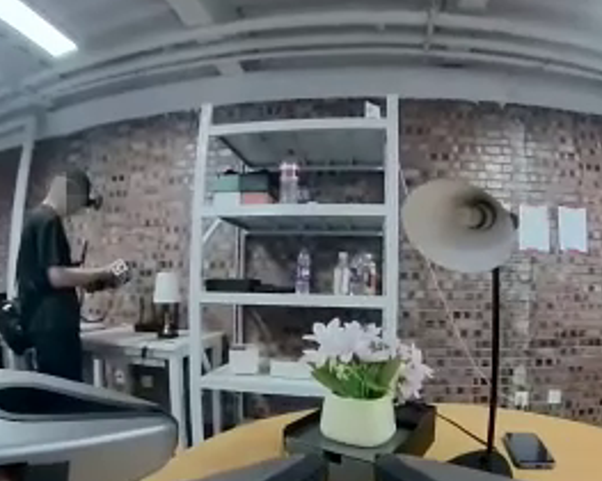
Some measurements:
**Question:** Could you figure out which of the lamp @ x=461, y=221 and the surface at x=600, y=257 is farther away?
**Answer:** surface at x=600, y=257

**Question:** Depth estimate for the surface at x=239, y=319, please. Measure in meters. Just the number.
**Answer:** 2.17

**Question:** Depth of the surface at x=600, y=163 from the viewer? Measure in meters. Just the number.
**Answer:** 1.83

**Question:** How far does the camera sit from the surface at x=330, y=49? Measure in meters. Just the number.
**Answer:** 2.05

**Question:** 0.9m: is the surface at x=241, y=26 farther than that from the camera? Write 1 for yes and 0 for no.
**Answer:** 1

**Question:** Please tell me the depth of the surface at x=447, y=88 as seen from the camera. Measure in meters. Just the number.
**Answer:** 2.13

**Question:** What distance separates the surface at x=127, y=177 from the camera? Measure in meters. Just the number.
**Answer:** 2.55

